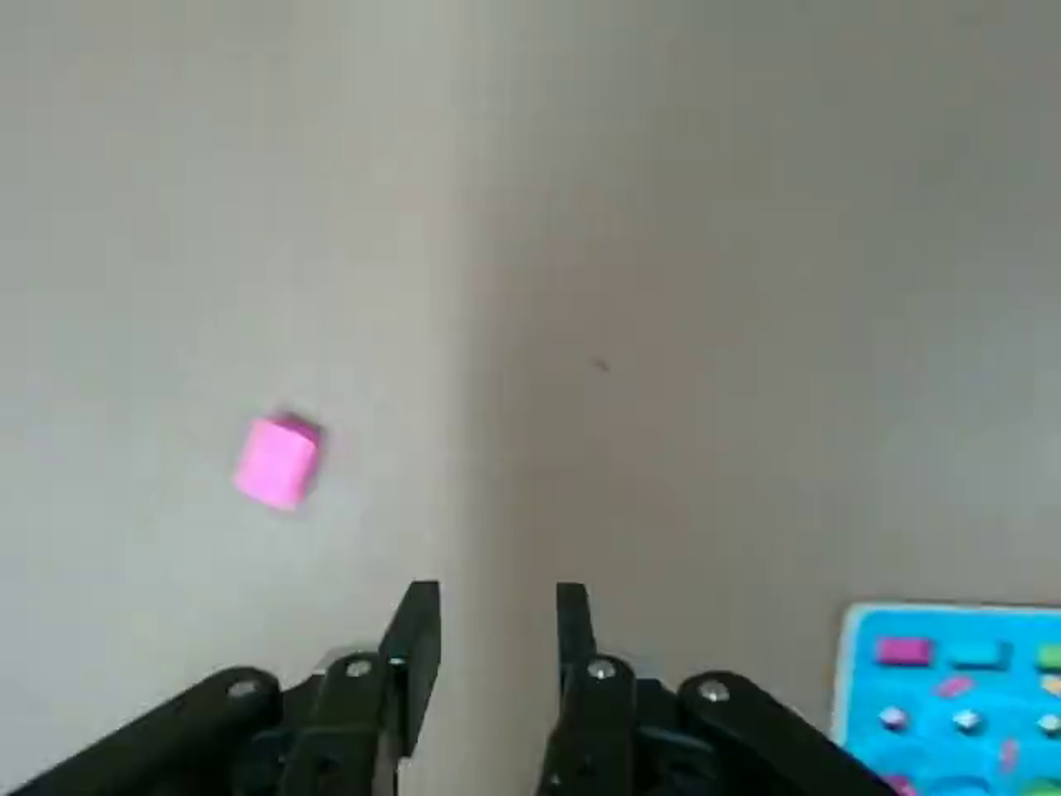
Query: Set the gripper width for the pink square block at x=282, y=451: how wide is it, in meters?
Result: 0.031
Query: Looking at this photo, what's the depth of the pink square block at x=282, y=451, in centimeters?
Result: 26.7
